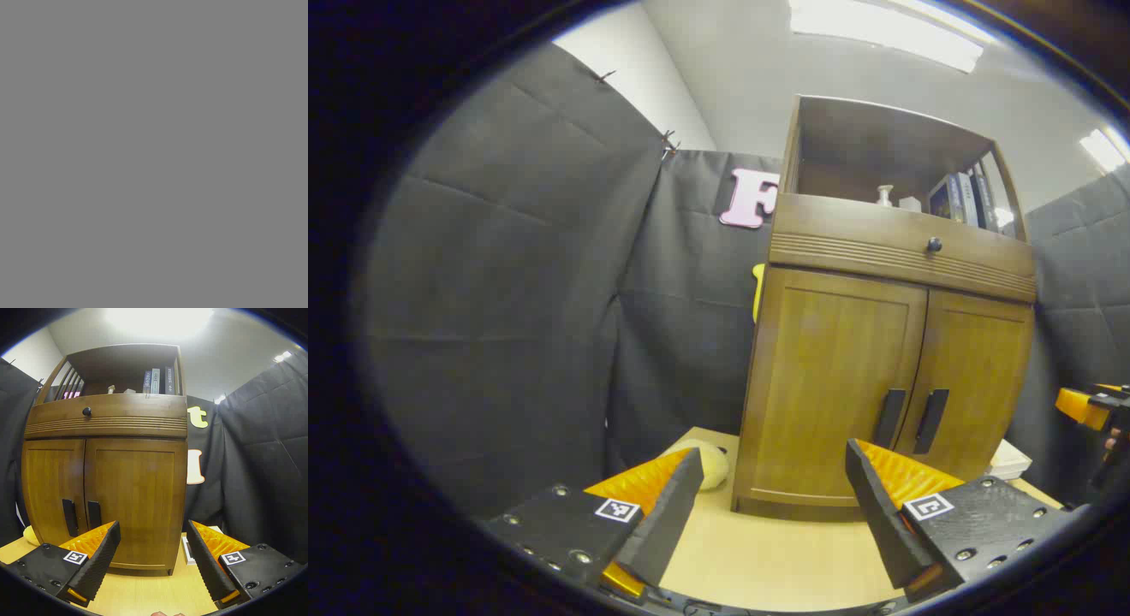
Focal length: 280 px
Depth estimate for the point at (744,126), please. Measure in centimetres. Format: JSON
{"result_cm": 210.3}
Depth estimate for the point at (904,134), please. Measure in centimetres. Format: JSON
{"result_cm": 53.4}
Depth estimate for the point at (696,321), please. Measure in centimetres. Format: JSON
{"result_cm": 106.0}
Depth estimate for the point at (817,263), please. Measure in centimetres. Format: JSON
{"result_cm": 45.0}
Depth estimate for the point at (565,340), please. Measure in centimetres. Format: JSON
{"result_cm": 79.7}
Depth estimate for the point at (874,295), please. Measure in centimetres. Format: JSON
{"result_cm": 42.3}
